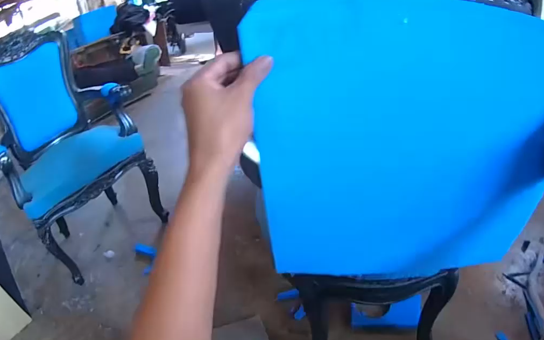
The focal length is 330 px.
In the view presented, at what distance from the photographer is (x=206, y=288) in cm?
27.9

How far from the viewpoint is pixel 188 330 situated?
0.257 m

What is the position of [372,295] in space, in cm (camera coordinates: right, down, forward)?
(23.0, 27.5, 68.0)

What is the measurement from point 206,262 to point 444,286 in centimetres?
64.5

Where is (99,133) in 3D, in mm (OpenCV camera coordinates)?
(-849, -210, 1488)

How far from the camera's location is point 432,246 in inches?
18.01

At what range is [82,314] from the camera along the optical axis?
1.095m

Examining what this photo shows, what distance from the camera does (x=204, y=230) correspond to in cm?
27.9

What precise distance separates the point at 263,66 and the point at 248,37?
0.034m

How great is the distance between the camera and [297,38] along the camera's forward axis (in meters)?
0.312

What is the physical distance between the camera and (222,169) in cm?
28.6

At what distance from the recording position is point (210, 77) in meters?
0.301

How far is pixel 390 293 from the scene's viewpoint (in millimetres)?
674

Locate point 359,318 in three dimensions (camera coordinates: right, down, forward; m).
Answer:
(0.290, 0.474, 0.968)
